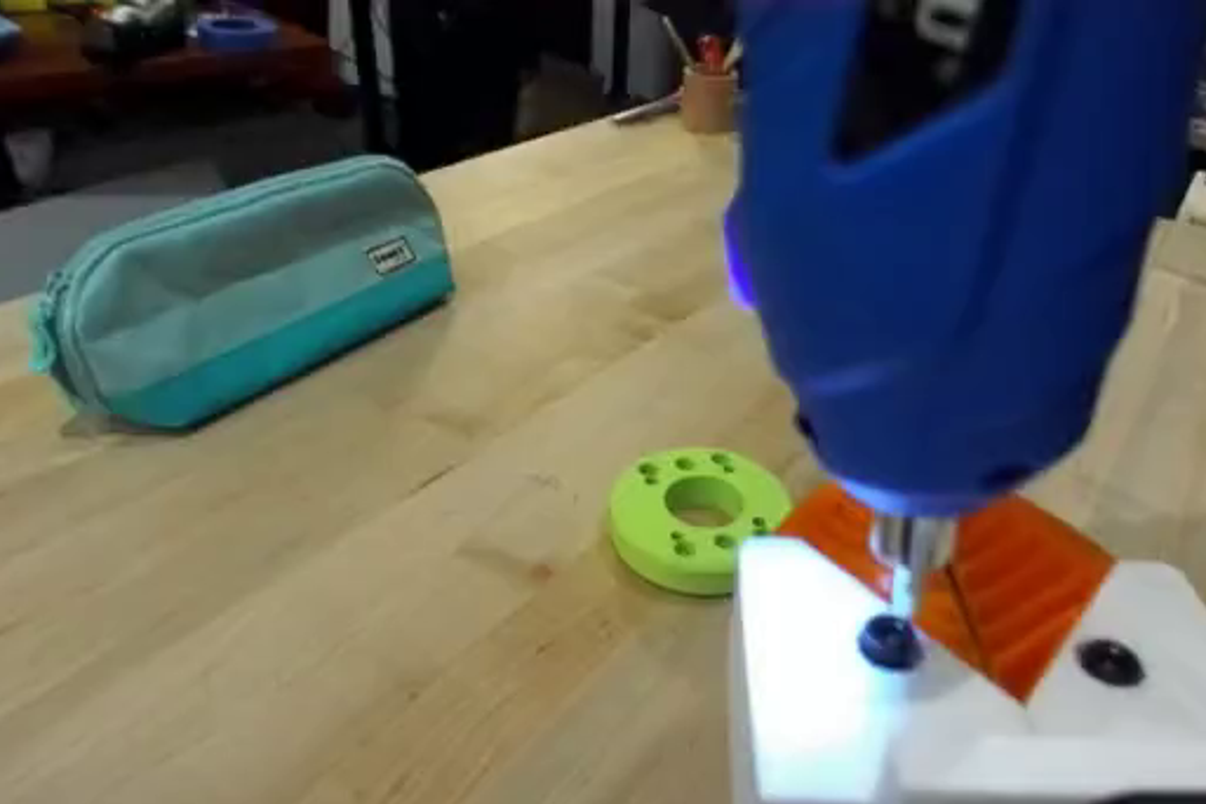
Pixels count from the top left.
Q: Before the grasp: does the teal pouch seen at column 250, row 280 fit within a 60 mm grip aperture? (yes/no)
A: no
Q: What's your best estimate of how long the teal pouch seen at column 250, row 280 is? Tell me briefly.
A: Around 215 mm long.
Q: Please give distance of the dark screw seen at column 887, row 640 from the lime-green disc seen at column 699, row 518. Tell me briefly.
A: Somewhere around 321 mm.
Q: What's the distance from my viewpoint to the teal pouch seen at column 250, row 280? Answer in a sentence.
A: The depth is 434 mm.
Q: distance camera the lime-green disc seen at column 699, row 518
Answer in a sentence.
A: That's 413 mm.
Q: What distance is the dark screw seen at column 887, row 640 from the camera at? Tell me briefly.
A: About 94 mm.
